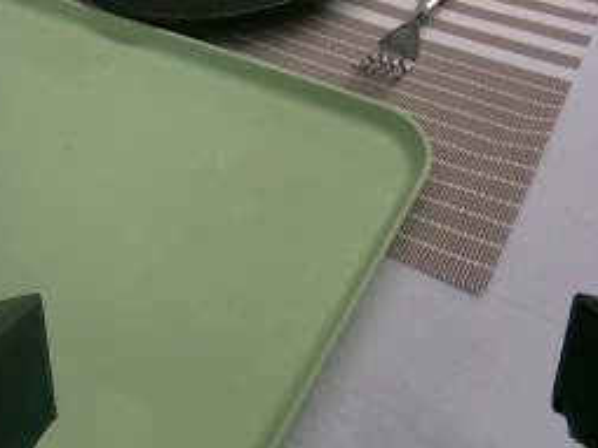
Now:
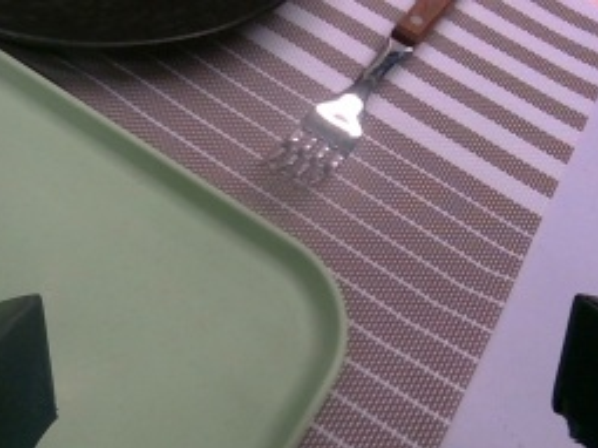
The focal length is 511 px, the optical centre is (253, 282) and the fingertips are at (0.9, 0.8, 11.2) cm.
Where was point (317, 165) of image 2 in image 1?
[394, 69]
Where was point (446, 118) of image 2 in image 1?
[483, 33]
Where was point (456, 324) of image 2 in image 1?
[513, 150]
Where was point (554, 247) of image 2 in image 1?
[585, 98]
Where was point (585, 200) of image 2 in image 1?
out of view
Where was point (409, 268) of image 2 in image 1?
[470, 124]
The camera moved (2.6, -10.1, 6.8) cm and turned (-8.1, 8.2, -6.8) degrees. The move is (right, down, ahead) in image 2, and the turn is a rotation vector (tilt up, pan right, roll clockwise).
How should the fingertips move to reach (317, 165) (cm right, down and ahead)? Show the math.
In image 1: (394, 69)
Lens distortion: small
Corrected for the turn = (394, 69) rotated by (8.1, -8.2, 6.8) degrees = (354, 2)
Parallax in y = 2 − 165 = -163 px
Pixels from centre = 2 − 282 = -280 px
Depth = (focal length × move down − pixels from centre × move ahead) ÷ parallax = (511 × (-10.1) − (-280) × 6.8) ÷ (-163) = (-5161.1 − (-1904)) ÷ (-163) = -3257.1 ÷ (-163) = 20.0 cm
Right of the camera = (x − centre x) × depth ÷ focal length = (317 − 253) × 20.0 ÷ 511 = 2.5 cm
Down from the camera = (y − centre y) × depth ÷ focal length = (165 − 282) × 20.0 ÷ 511 = -4.6 cm
From the fingertips = (right, down, depth) − fingertips = (2.5, -4.6, 20.0) − (0.9, 0.8, 11.2) = (1.6, -5.4, 8.8) cm
Is that point where the fingertips would close? no
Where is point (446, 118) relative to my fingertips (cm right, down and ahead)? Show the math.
In image 1: (483, 33)
Lens distortion: small
Corrected for the turn = (483, 33) rotated by (8.1, -8.2, 6.8) degrees = (446, -19)
Parallax in y = -19 − 118 = -137 px
Pixels from centre = -19 − 282 = -301 px
Depth = (focal length × move down − pixels from centre × move ahead) ÷ parallax = (511 × (-10.1) − (-301) × 6.8) ÷ (-137) = (-5161.1 − (-2046.8)) ÷ (-137) = -3114.3 ÷ (-137) = 22.7 cm
Right of the camera ≈ 8.7 cm
Down from the camera ≈ -7.4 cm
From the fingertips = (right, down, depth) − fingertips = (8.7, -7.4, 22.7) − (0.9, 0.8, 11.2) = (7.8, -8.2, 11.5) cm
Is that point where the fingertips would close? no
